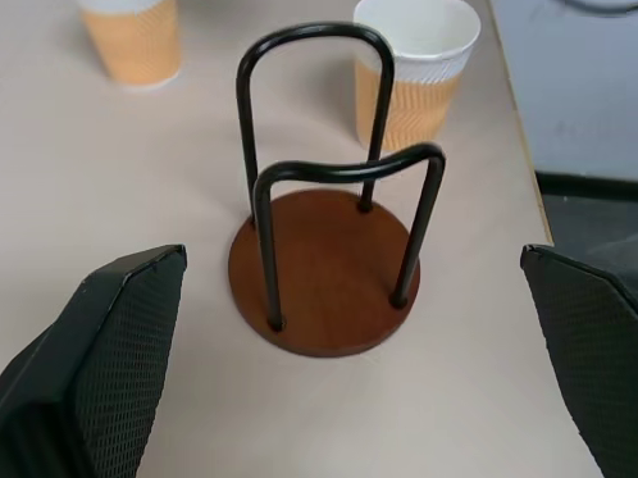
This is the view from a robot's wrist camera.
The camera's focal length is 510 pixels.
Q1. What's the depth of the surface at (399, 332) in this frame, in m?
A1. It's roughly 0.263 m from the lens.

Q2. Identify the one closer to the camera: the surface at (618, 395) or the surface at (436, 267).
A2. The surface at (618, 395), by the look of it.

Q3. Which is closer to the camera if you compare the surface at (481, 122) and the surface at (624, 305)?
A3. It looks like the surface at (624, 305) is nearer.

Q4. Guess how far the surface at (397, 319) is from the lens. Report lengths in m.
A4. It's 0.258 m away.

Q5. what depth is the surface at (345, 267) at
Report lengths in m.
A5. The surface at (345, 267) sits about 0.276 m away.

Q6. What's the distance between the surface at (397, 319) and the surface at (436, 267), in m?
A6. About 0.045 m, straight-line.

